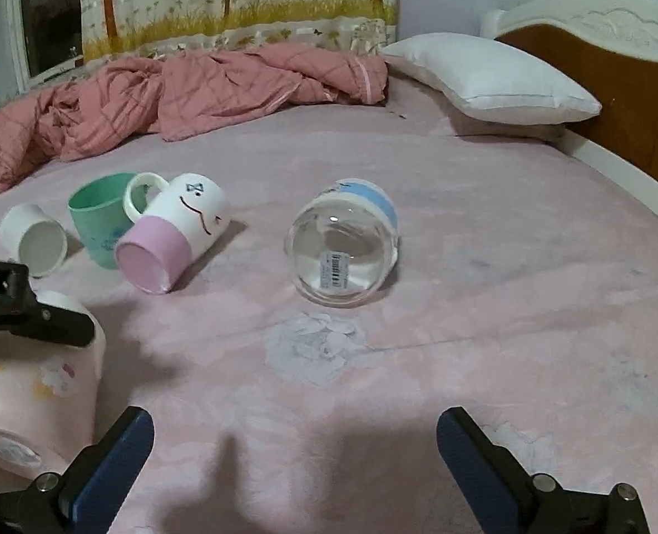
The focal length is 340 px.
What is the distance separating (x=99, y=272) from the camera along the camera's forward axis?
31.2 centimetres

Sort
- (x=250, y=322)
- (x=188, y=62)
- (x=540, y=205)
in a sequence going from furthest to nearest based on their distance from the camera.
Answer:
(x=188, y=62) → (x=540, y=205) → (x=250, y=322)

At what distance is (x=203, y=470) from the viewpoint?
0.139 m

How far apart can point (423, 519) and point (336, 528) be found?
1.60 inches

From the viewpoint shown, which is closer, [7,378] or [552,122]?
[7,378]

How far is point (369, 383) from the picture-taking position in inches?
7.44

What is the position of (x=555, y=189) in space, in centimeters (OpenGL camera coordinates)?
(40.0, 14.8, -49.6)

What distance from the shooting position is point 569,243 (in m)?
0.345

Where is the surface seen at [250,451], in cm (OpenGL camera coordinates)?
(-3.9, -9.3, -15.1)

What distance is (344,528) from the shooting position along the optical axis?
4.66 inches

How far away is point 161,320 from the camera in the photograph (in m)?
0.245

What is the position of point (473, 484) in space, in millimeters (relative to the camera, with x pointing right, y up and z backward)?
(42, -59, -75)

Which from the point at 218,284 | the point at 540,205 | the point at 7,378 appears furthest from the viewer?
the point at 540,205

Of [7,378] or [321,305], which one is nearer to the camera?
[7,378]

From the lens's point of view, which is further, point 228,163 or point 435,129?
point 435,129

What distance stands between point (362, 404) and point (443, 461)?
55mm

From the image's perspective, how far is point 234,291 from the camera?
0.902 ft

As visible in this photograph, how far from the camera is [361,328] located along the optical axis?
230 mm

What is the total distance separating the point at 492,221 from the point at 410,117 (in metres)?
0.626

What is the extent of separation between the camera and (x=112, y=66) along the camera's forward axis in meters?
0.816

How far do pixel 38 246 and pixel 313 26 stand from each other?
3.672 ft

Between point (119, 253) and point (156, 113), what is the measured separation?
856mm

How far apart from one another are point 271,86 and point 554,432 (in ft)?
3.438
